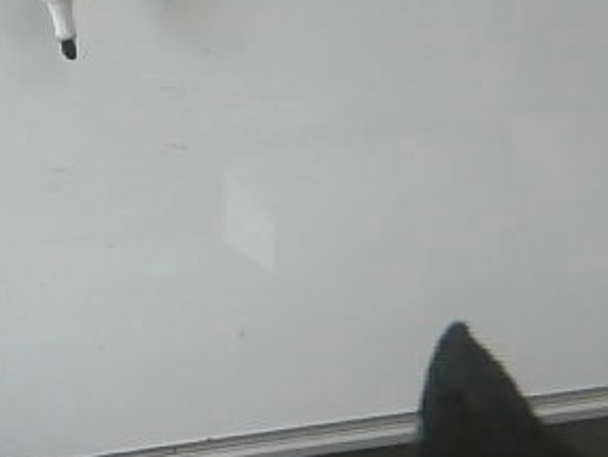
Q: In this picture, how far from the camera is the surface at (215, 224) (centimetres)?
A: I'd say 42.7 cm.
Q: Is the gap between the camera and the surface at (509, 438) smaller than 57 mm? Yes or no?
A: no
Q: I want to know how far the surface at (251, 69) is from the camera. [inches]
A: It's 15.4 in away.
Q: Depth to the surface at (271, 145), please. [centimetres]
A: 41.1 cm from the camera.
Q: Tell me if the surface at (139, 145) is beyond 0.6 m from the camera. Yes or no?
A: no
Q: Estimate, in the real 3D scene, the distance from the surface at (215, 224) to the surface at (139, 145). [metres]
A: It comes to 0.049 m.
